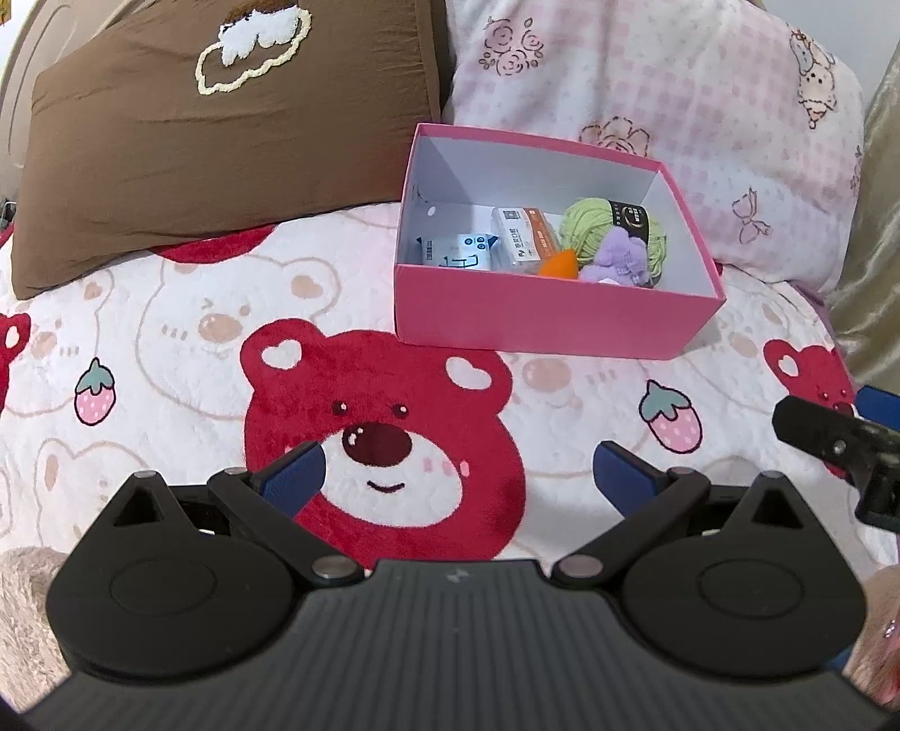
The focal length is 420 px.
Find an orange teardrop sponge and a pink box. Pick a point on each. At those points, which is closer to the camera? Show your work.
Orange teardrop sponge: pixel (561, 265), depth ≈ 38.5 cm
Pink box: pixel (464, 171), depth ≈ 44.4 cm
Comparison: 38.5 < 44.4
Closer: orange teardrop sponge
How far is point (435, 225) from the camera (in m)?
0.465
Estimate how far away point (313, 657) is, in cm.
4.1
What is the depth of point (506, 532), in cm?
29.6
